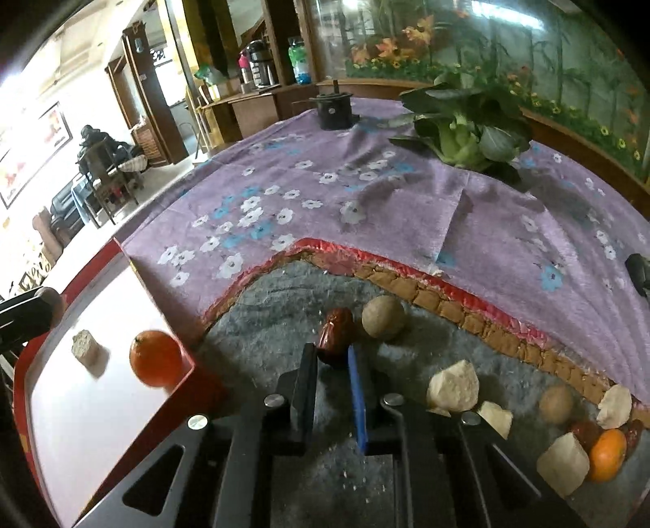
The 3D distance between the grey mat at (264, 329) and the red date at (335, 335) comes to five centimetres.
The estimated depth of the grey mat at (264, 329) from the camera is fourteen centimetres.
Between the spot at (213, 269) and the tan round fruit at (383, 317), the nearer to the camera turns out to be the tan round fruit at (383, 317).
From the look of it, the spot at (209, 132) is one hundred sixty-four centimetres from the camera.
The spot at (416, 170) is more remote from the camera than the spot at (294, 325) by ten centimetres.
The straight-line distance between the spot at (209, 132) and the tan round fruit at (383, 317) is two hundred twenty-seven centimetres.
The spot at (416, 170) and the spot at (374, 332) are twenty-one centimetres apart.
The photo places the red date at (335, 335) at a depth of twelve centimetres.
